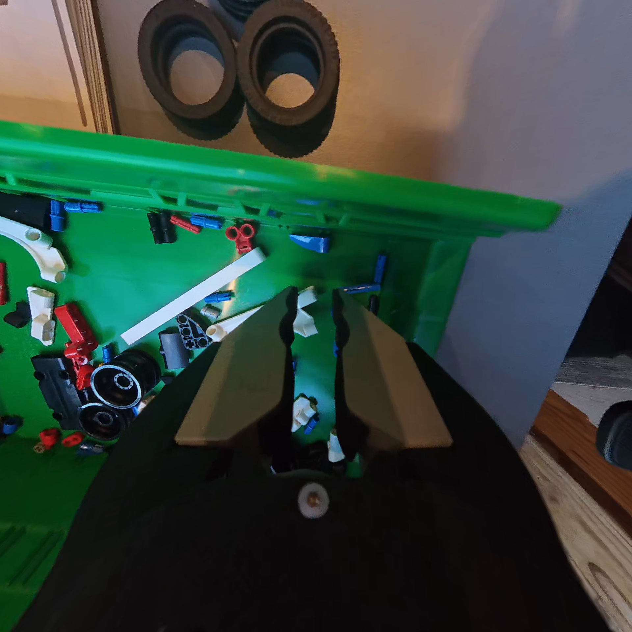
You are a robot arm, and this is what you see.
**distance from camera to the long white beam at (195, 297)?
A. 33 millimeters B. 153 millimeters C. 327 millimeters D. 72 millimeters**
B

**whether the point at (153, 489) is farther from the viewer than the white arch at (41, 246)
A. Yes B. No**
B

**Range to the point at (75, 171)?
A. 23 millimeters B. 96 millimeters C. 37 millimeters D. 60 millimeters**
D

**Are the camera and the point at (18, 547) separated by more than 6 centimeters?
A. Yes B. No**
A

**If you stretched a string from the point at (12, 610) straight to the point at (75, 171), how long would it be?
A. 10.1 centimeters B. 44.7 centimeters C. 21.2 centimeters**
C

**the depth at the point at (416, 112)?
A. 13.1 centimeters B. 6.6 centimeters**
A

